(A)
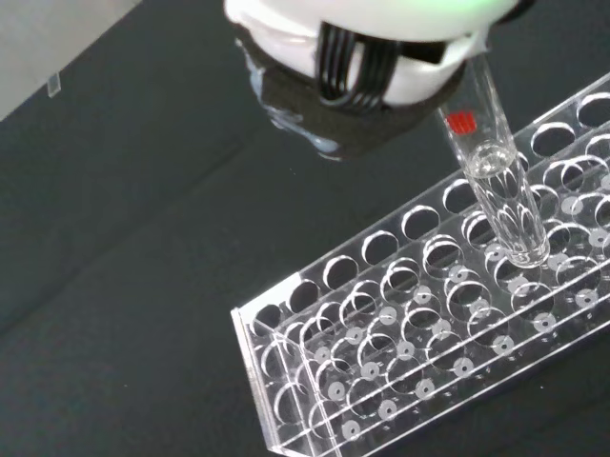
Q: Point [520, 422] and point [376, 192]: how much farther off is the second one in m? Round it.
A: 0.11
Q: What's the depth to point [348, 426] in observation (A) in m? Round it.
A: 0.32
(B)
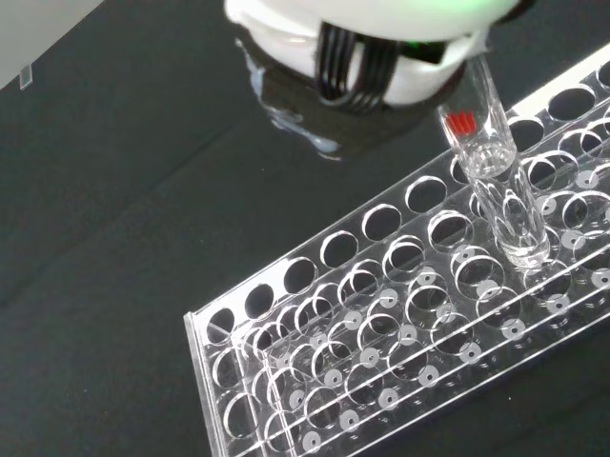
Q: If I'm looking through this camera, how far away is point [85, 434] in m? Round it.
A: 0.40
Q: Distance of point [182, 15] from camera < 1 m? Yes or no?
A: yes
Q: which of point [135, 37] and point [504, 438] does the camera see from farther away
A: point [135, 37]
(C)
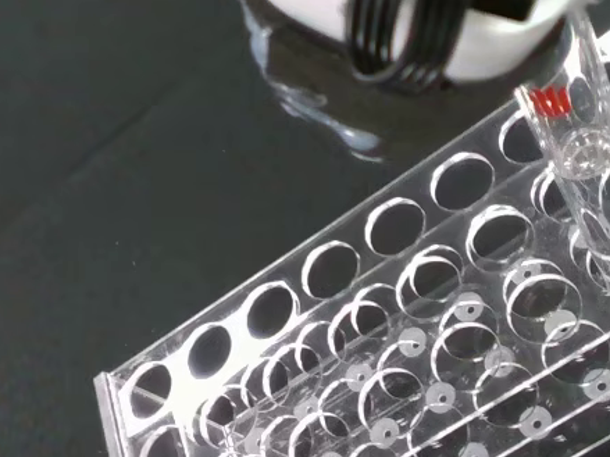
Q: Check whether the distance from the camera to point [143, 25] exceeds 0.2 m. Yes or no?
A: yes
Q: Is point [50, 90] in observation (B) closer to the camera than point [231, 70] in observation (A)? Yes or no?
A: no
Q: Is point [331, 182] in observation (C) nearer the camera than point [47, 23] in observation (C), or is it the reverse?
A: point [331, 182] in observation (C)
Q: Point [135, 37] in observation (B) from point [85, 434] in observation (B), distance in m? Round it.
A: 0.40
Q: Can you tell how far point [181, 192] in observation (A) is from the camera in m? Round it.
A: 0.50
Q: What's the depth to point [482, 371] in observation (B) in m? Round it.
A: 0.29
